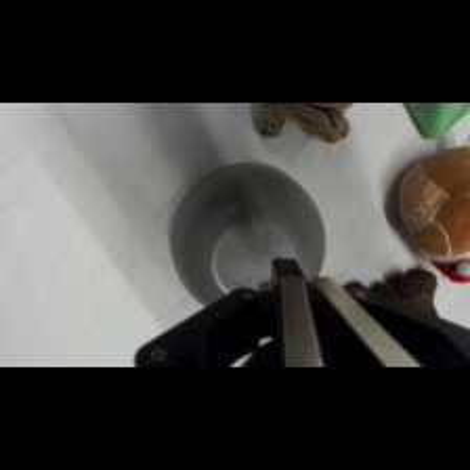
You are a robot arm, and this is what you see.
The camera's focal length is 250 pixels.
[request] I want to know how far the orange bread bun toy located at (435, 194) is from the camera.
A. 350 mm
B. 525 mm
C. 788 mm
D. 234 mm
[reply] D
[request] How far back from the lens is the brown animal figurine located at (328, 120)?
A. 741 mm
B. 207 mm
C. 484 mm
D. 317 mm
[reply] B
